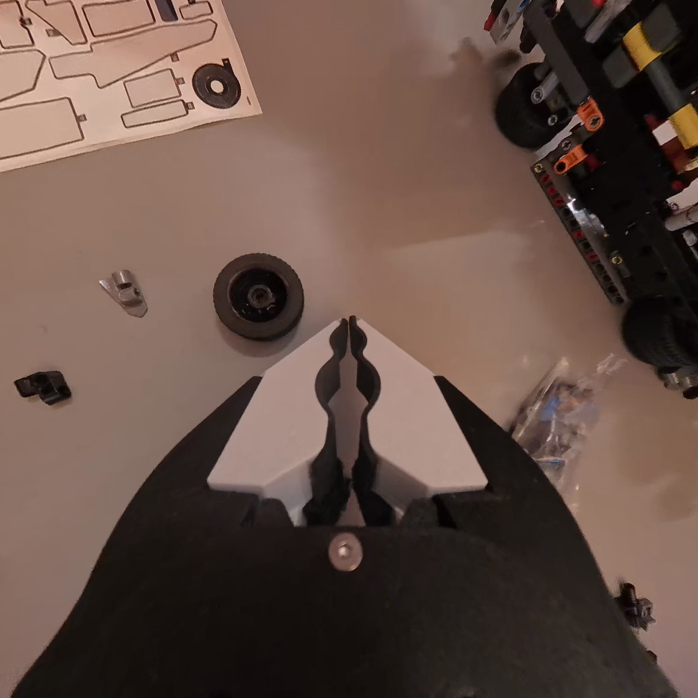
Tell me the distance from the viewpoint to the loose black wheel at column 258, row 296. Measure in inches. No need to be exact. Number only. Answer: 6
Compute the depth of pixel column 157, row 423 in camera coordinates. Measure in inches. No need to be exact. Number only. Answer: 6
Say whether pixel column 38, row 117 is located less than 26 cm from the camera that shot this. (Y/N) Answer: Y
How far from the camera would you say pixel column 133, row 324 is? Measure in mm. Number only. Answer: 147
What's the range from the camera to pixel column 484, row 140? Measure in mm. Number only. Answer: 181
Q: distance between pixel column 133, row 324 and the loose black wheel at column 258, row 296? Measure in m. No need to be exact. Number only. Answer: 0.06
